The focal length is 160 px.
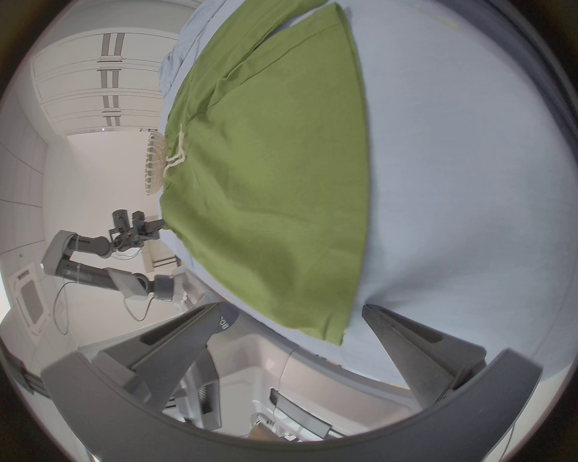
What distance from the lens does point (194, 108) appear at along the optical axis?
0.17m

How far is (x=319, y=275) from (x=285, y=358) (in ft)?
0.44

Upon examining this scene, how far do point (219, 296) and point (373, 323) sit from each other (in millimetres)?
296

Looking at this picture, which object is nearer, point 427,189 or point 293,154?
point 427,189

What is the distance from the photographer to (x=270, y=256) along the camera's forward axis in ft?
0.43

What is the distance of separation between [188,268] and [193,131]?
39.2 centimetres

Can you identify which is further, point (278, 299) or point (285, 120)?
point (278, 299)

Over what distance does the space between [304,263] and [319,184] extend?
5.6 cm

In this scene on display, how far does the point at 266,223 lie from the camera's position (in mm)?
129

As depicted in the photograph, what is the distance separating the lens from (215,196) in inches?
6.63

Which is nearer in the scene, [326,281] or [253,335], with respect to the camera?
[326,281]

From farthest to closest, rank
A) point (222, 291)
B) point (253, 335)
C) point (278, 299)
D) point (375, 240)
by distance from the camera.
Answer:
1. point (222, 291)
2. point (253, 335)
3. point (278, 299)
4. point (375, 240)

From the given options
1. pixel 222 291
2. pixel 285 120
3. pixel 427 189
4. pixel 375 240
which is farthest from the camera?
pixel 222 291

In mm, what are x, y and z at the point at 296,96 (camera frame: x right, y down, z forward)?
(5, -96, 90)

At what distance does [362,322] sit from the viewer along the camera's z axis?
0.10 meters

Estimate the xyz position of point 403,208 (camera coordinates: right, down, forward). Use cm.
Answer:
(5.6, -1.1, 6.5)

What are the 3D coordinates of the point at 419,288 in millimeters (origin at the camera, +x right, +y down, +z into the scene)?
(73, 32, 68)

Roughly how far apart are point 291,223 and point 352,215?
46mm

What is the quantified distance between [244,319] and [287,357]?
92 millimetres

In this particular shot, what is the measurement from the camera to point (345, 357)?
0.12 metres

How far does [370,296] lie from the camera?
0.09 meters

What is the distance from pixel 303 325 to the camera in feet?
0.38

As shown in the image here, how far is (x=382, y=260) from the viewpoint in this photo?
0.08 m
